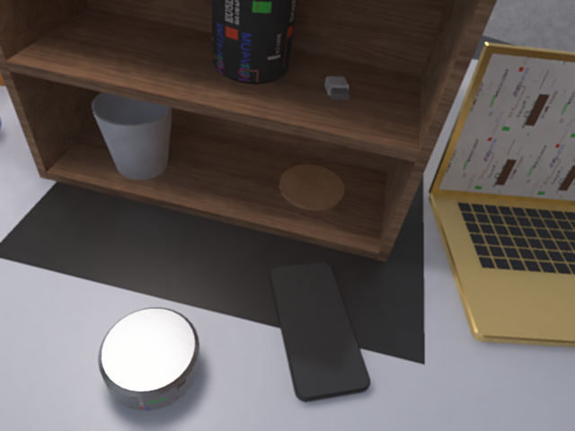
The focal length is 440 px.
The plug located at (337,87) is at a depth of 47 cm.
Between the cup located at (137,141) and the can located at (150,358), the more distant from the lens is the cup.
As the crow flies, the cup located at (137,141) to the plug located at (337,87) is 24 cm.
The camera sees the point at (126,240) at a depth of 51 cm.
From the viewpoint of this photo, the point at (237,17) is 42 cm away.
